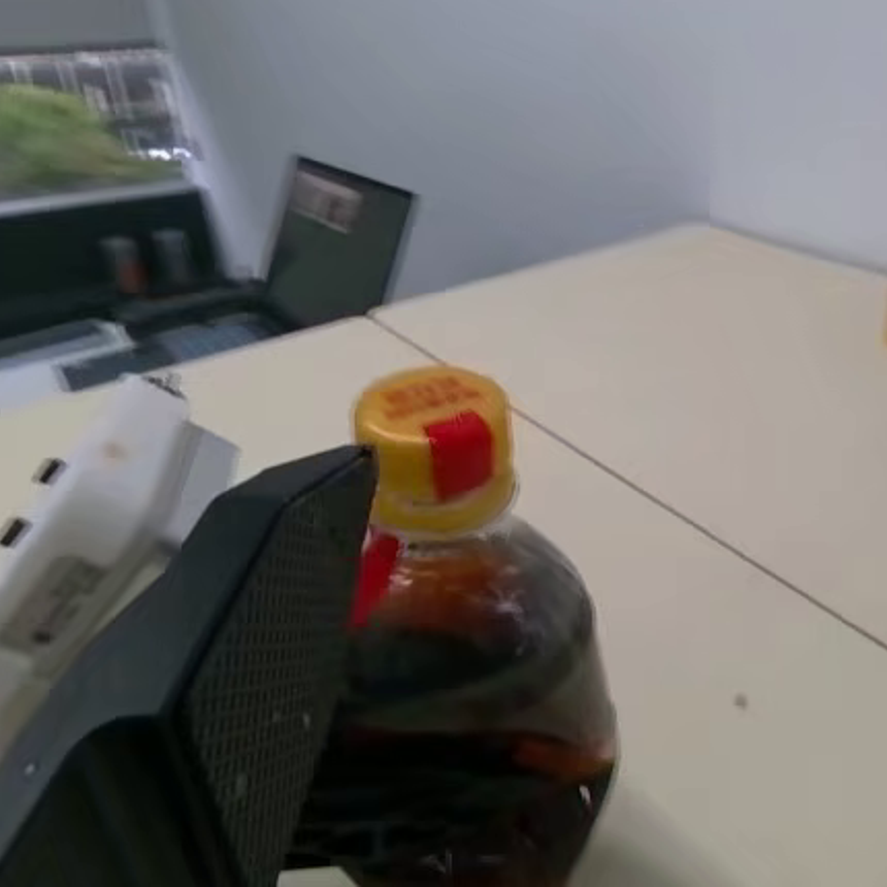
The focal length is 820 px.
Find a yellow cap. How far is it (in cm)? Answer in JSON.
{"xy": [438, 432], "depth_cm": 13.1}
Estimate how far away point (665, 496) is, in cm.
40.5
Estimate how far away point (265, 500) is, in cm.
7.5
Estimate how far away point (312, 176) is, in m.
0.872
